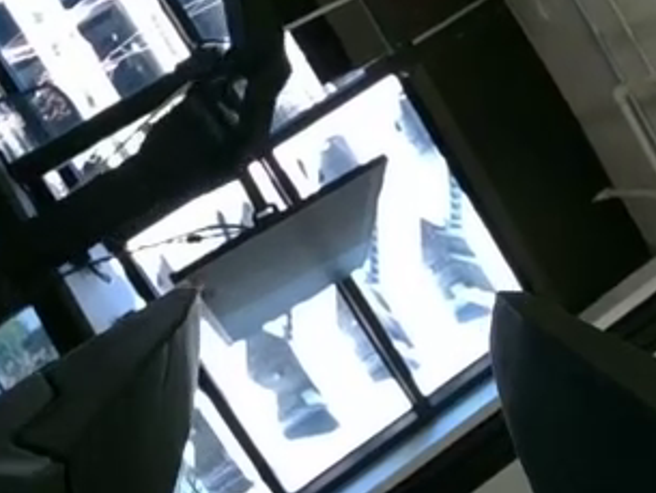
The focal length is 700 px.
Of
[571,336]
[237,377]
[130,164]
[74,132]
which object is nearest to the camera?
[571,336]

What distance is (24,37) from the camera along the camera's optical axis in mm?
3104

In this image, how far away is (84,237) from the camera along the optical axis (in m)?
0.575

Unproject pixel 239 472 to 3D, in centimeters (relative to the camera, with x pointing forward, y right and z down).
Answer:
(350.2, -44.5, 111.4)

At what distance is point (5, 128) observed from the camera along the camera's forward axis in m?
3.083

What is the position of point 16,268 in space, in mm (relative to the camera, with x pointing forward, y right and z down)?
(562, -260, 18)

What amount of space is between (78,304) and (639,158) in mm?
3010

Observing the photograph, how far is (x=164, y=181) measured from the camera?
57.6cm

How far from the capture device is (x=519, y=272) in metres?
3.601

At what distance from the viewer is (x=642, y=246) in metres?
3.733

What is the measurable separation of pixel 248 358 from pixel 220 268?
8.026ft

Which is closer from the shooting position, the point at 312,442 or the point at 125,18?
the point at 125,18

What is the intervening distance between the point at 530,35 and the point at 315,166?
127.6 centimetres

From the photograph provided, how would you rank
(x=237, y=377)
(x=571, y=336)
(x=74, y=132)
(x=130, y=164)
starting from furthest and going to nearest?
(x=237, y=377) → (x=74, y=132) → (x=130, y=164) → (x=571, y=336)

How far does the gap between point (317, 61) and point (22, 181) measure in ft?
8.334

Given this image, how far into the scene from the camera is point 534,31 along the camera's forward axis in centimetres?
346.2

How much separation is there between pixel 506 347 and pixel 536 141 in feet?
12.042

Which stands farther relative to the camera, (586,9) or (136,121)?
(586,9)

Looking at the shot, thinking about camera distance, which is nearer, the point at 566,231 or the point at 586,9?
the point at 586,9

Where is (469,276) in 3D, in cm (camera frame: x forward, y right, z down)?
(366.7, 72.2, 14.9)

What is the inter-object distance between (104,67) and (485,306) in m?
2.255

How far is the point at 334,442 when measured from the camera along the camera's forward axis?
3.598m

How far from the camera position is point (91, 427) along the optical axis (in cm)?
6.4
